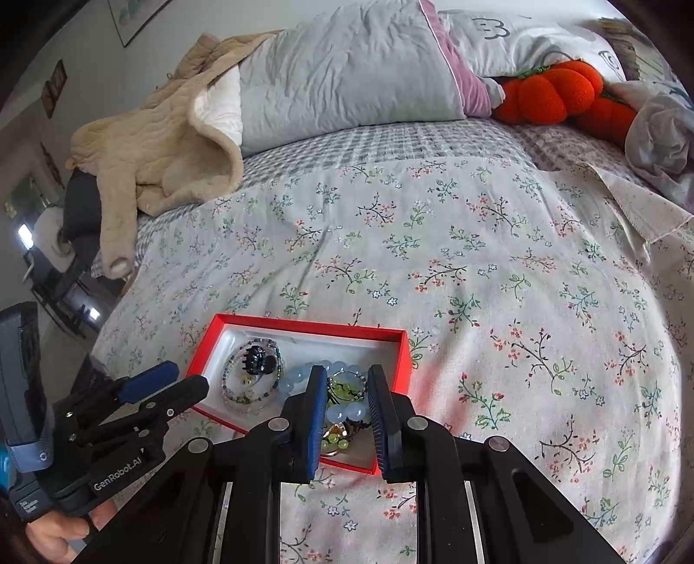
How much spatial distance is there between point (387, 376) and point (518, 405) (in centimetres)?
10.7

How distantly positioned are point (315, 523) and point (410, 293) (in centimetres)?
21.8

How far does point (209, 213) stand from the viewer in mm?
457

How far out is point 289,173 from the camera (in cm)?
43.4

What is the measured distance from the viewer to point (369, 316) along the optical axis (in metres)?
0.247

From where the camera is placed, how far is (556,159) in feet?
1.047

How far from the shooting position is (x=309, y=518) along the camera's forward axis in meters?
0.154

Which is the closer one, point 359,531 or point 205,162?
point 359,531

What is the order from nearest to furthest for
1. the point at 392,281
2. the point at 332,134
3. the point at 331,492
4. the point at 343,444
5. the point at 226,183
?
the point at 343,444 → the point at 331,492 → the point at 392,281 → the point at 226,183 → the point at 332,134

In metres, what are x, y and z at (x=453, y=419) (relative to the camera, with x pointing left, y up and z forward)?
(-0.078, -0.084, 0.174)

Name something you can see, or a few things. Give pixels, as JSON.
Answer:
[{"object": "blue bracelet", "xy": [295, 375]}]

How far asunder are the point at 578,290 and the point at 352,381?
23.3cm

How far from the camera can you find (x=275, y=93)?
52.2 centimetres

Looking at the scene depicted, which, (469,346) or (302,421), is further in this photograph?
(469,346)

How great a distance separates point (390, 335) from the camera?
0.175 meters

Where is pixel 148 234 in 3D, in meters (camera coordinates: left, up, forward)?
(0.584, 0.208, 0.603)

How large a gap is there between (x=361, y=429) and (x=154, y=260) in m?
0.663

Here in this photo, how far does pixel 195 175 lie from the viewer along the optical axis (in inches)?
24.75
